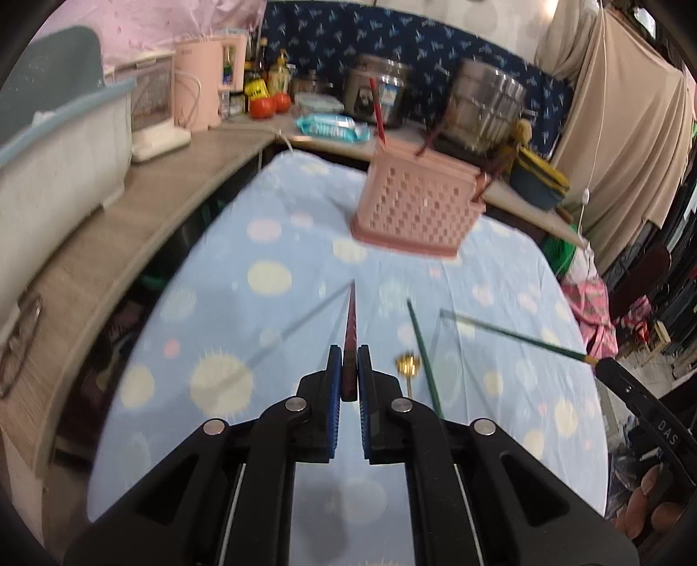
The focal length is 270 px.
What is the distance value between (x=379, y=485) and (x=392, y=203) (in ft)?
1.073

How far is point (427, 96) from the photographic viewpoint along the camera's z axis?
0.951 metres

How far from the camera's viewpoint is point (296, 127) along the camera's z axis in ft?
2.170

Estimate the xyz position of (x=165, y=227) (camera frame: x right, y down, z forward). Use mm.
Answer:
(-225, -67, 267)

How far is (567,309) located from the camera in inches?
16.90

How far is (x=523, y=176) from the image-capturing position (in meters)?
0.706

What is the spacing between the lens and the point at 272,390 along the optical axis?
0.733 feet

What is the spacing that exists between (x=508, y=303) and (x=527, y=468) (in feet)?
1.320

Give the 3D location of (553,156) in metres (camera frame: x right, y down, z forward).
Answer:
(0.937, -0.578, 0.858)

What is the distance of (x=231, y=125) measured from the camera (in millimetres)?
537

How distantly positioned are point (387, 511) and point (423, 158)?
0.428 metres

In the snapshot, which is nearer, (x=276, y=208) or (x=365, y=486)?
(x=365, y=486)

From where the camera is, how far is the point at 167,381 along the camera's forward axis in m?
0.197

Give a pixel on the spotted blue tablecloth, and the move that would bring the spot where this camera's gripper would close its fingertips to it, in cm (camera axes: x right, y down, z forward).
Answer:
[270,243], offset (-10.3, -8.6, 21.1)

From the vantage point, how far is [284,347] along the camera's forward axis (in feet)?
0.840

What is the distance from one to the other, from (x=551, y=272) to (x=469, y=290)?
1.097 ft

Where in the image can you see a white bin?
(57, 147)

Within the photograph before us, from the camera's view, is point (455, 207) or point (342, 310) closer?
point (342, 310)

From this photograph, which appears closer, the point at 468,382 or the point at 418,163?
the point at 468,382

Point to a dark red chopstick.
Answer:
(350,322)
